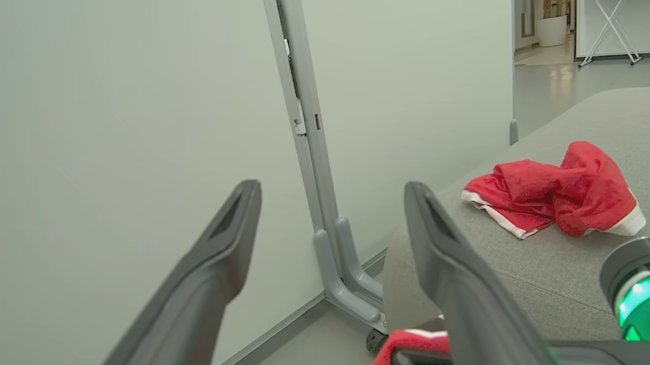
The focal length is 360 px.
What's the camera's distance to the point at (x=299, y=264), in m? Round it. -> approximately 0.80 m
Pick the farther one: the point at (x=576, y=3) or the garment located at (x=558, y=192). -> the point at (x=576, y=3)
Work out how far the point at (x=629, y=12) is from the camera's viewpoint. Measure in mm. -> approximately 2797 mm
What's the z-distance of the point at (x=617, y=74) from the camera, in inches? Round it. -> approximately 106 in
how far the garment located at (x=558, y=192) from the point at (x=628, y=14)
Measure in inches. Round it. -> approximately 137 in
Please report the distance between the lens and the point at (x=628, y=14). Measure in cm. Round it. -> approximately 281 cm
